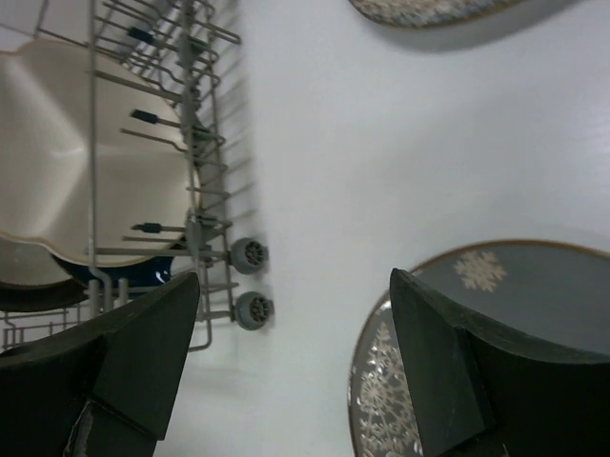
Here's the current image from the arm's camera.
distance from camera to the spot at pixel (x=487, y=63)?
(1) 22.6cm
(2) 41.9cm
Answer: 1
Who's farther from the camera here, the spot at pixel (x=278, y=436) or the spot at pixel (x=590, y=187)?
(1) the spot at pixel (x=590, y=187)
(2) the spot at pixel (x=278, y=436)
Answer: 2
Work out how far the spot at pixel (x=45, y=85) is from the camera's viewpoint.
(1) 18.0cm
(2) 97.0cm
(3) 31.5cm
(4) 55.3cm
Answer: 3
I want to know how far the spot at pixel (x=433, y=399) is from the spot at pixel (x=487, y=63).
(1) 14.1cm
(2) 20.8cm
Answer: 2
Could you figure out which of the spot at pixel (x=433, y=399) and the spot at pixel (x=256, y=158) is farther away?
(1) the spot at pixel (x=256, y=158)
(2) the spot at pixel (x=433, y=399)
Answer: 1
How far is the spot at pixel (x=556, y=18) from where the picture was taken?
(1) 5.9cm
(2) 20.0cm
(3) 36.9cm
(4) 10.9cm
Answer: 2
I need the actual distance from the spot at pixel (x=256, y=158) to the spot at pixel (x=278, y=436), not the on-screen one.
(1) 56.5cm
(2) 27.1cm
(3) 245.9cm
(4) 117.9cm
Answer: 2
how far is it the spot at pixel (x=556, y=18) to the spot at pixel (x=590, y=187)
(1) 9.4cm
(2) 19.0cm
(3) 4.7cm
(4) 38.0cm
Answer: 1
